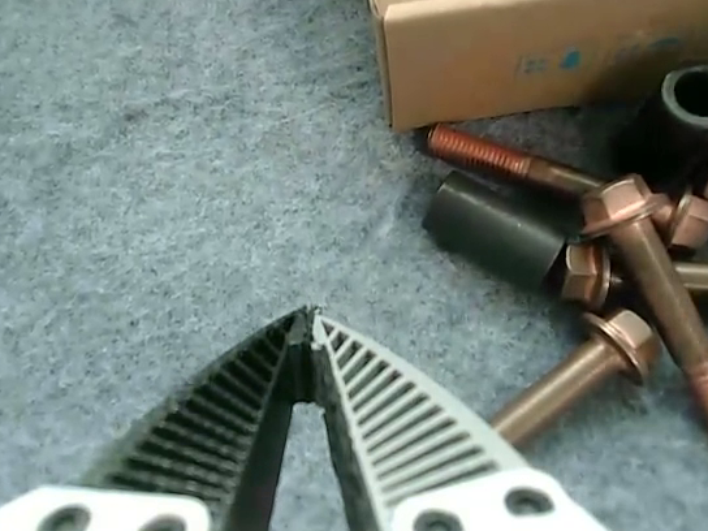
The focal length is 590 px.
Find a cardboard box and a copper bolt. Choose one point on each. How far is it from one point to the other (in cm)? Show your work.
Cardboard box: pixel (499, 18), depth ~ 12.9 cm
Copper bolt: pixel (621, 346), depth ~ 13.3 cm
Offset across the image ~ 7.8 cm
Depth offset = 13.3 - 12.9 = 0.4 cm
Straight-line distance = sqrt(offset across the image**2 + depth offset**2) = sqrt(7.8**2 + 0.4**2) = 7.8 cm
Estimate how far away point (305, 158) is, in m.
0.18
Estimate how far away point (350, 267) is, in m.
0.16
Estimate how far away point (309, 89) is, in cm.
18.3
